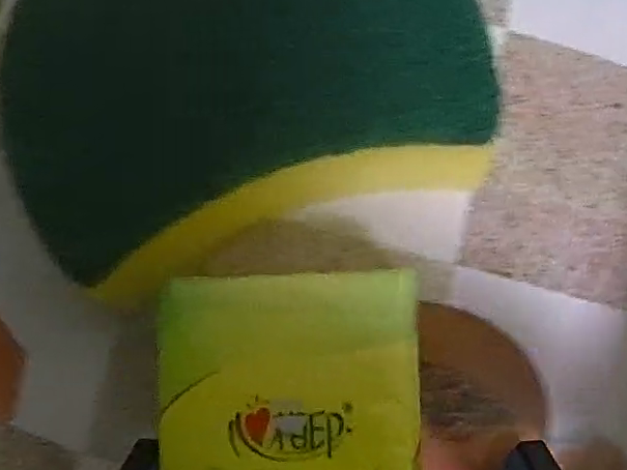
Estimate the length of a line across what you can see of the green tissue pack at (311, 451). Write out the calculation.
True span ≈ 4.2 cm
Opposite edges: (161, 456), (417, 449)
Span in pixels = √((417 - 161)² + (456 - 449)²) = 256 px
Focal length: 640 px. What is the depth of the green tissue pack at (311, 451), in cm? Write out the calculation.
Depth = focal length · true span / span in pixels = 640 · 4.2 / 256 = 10.5 cm
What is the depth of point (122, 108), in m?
0.113
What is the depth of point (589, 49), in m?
0.141
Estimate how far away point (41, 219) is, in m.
0.111
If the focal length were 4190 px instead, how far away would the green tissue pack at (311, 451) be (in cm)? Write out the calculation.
Depth = focal length · true span / span in pixels = 4190 · 4.2 / 256 = 68.7 cm
